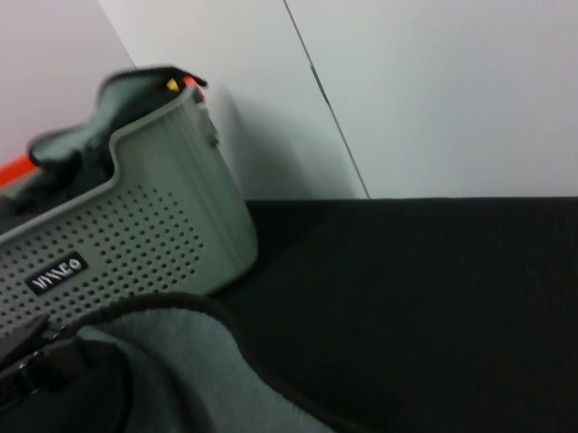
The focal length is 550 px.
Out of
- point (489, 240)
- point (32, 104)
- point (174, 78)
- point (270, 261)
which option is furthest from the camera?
point (32, 104)

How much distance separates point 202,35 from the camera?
2.254ft

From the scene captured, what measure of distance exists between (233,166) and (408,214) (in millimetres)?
338

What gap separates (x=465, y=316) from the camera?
386 mm

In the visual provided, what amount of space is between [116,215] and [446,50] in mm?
335

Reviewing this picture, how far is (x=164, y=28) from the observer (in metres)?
0.744

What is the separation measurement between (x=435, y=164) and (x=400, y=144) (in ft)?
0.139

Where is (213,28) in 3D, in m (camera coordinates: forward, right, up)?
(0.661, -0.098, 0.228)

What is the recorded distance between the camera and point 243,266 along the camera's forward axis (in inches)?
22.96

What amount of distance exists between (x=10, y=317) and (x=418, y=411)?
41.2 centimetres

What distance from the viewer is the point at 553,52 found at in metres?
0.411

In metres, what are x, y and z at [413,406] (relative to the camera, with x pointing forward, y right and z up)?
(0.336, 0.072, -0.115)

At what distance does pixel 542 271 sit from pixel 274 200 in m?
0.428

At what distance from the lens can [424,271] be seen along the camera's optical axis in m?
0.455

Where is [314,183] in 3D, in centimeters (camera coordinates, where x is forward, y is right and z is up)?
(69.7, 2.5, 4.4)

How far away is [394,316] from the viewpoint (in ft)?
1.370

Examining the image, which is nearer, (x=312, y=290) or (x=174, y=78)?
(x=312, y=290)

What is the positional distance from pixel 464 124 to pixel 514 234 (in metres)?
0.113

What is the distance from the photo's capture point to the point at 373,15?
50.0 centimetres

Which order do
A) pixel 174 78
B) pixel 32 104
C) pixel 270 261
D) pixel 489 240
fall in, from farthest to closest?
pixel 32 104 → pixel 174 78 → pixel 270 261 → pixel 489 240

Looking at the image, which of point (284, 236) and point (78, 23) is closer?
point (284, 236)

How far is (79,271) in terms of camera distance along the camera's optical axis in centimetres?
53.6

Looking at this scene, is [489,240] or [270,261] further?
[270,261]
